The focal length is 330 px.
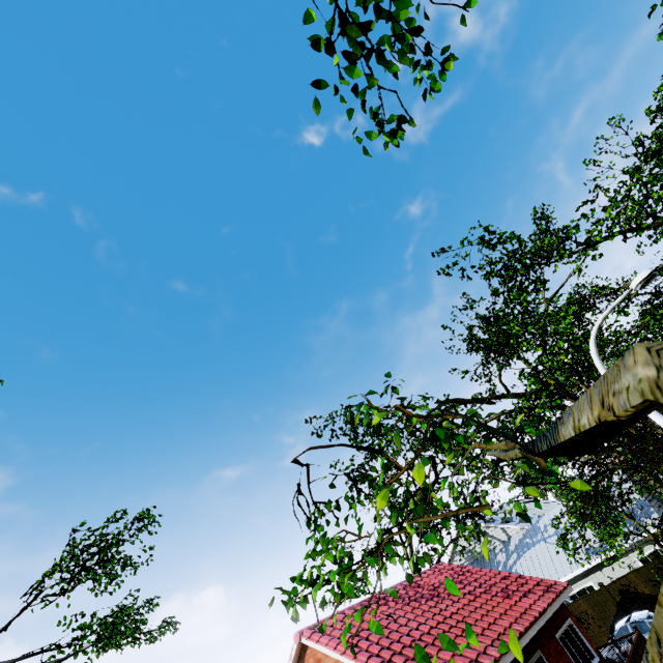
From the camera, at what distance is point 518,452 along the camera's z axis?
5.56 ft

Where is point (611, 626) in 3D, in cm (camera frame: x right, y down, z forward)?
(1572, 1653, 1859)

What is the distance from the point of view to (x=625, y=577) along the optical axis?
61.0 ft

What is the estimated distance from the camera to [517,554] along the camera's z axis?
83.8ft

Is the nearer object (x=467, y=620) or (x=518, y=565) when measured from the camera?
(x=467, y=620)

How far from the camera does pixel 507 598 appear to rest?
46.3 feet

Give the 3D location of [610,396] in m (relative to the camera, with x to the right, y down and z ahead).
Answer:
(0.74, 0.17, 0.88)

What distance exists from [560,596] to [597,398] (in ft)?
63.9

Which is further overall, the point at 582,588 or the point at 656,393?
the point at 582,588

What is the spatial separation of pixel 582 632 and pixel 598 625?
7826 mm

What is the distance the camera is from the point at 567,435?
3.81 feet

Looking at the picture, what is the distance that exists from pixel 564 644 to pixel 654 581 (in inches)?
375

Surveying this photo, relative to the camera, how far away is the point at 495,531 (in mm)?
28047

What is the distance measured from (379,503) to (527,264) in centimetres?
1306

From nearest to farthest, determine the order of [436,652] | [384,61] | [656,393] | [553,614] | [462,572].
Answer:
1. [656,393]
2. [384,61]
3. [436,652]
4. [553,614]
5. [462,572]

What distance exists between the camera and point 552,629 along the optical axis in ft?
43.5

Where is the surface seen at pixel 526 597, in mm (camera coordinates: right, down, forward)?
(8288, 11278, 14070)

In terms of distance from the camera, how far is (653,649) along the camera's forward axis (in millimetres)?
795

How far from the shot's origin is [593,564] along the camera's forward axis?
20.7 m

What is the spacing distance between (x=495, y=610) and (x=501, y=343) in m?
10.6

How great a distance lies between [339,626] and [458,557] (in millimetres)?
22264

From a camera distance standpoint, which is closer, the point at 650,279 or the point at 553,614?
the point at 650,279

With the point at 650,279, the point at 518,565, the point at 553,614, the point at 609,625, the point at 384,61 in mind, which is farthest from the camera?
the point at 518,565
